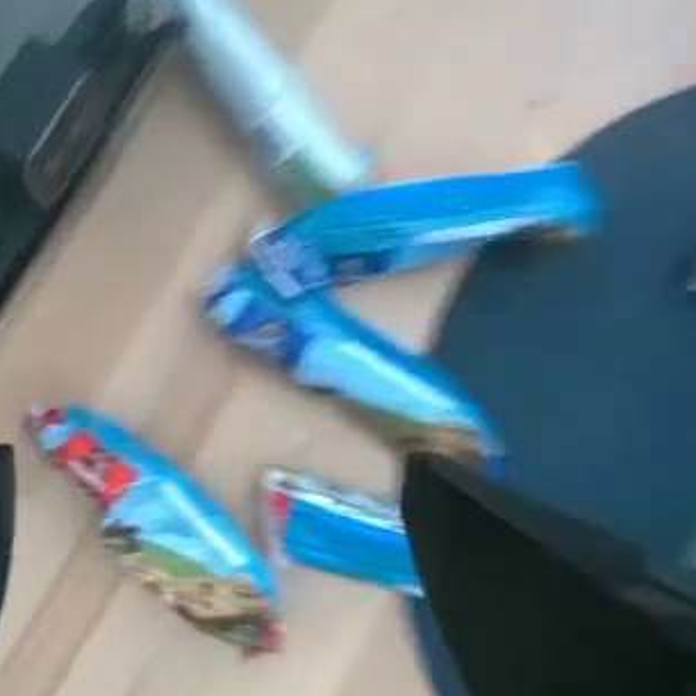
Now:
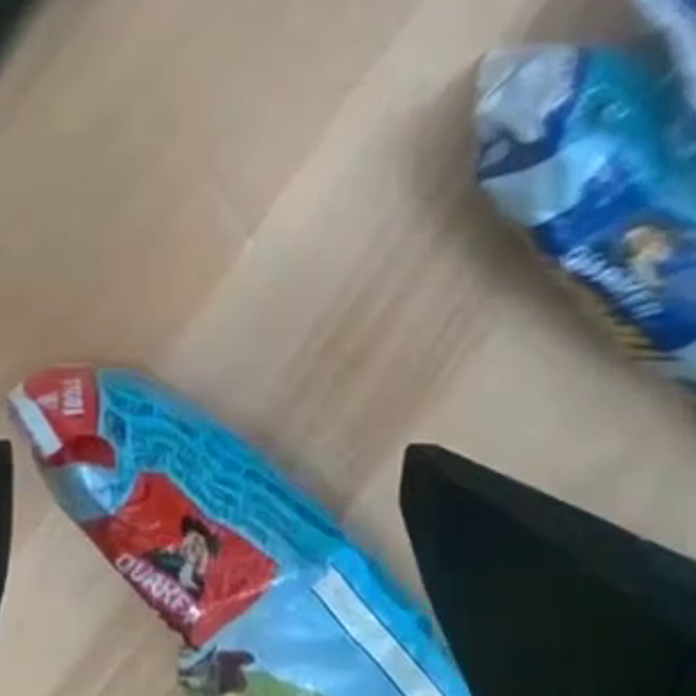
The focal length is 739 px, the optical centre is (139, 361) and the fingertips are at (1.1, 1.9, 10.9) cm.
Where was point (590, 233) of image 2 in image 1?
[247, 326]
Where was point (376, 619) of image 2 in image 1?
[194, 510]
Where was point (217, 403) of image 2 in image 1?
[123, 418]
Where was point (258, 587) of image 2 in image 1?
[135, 482]
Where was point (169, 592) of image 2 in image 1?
[97, 484]
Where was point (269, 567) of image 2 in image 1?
[140, 474]
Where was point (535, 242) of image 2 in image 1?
[228, 332]
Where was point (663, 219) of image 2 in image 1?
[273, 319]
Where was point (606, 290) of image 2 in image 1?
[260, 348]
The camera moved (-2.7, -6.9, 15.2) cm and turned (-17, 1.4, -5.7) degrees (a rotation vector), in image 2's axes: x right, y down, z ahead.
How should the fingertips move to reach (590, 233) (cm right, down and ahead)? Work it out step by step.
Match in image 1: (247, 326)
Lens distortion: small
Corrected for the turn = (247, 326) rotated by (17, -1.4, 5.7) degrees = (249, 108)
Disparity in x = 249 − 590 = -341 px
Pixels from centre = 249 − 139 = 110 px
Depth = (focal length × move right − pixels from centre × move ahead) ÷ disparity = (739 × (-2.7) − 110 × 15.2) ÷ (-341) = (-1995.3 − 1672) ÷ (-341) = -3667.3 ÷ (-341) = 10.8 cm
Right of the camera = (x − centre x) × depth ÷ focal length = (590 − 139) × 10.8 ÷ 739 = 6.6 cm
Down from the camera = (y − centre y) × depth ÷ focal length = (233 − 361) × 10.8 ÷ 739 = -1.9 cm
From the fingertips = (right, down, depth) − fingertips = (6.6, -1.9, 10.8) − (1.1, 1.9, 10.9) = (5.5, -3.8, -0.1) cm
Would the fingertips close on that exact spot? no
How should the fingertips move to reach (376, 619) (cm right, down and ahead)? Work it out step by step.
Match in image 1: (194, 510)
Lens distortion: small
Corrected for the turn = (194, 510) rotated by (17, -1.4, 5.7) degrees = (171, 293)
Disparity in y = 293 − 619 = -326 px
Pixels from centre = 293 − 361 = -68 px
Depth = (focal length × move down − pixels from centre × move ahead) ÷ disparity = (739 × (-6.9) − (-68) × 15.2) ÷ (-326) = (-5099.1 − (-1033.6)) ÷ (-326) = -4065.5 ÷ (-326) = 12.5 cm
Right of the camera = (x − centre x) × depth ÷ focal length = (376 − 139) × 12.5 ÷ 739 = 4.0 cm
Down from the camera = (y − centre y) × depth ÷ focal length = (619 − 361) × 12.5 ÷ 739 = 4.4 cm
From the fingertips = (right, down, depth) − fingertips = (4.0, 4.4, 12.5) − (1.1, 1.9, 10.9) = (2.9, 2.5, 1.6) cm
Would the fingertips close on that exact spot? no
